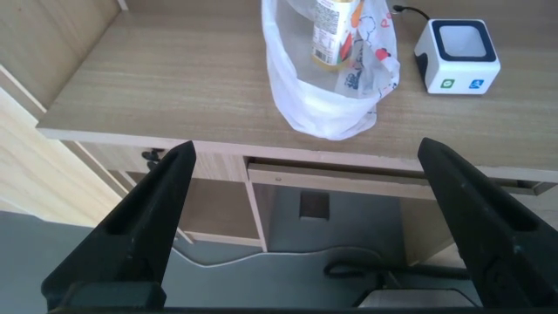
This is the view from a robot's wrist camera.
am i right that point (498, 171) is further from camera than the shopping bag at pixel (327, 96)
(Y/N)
Y

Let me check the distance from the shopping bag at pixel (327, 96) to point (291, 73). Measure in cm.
Straight line: 5.2 cm.

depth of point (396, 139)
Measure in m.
Close to 0.425 m.

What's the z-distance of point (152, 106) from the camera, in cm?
I'd estimate 46.4 cm.

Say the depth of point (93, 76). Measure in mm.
That's 506 mm.

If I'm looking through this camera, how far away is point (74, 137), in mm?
About 451 mm from the camera.

